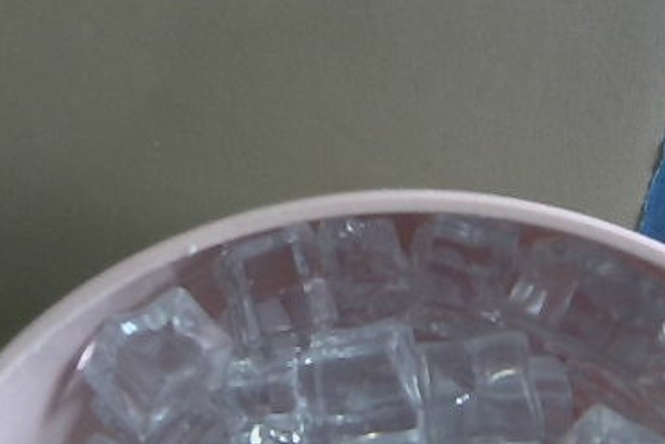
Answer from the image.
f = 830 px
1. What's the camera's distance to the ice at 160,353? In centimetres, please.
Somewhere near 18.6 centimeters.
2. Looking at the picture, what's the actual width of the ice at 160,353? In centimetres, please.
The ice at 160,353: about 3.1 centimeters.
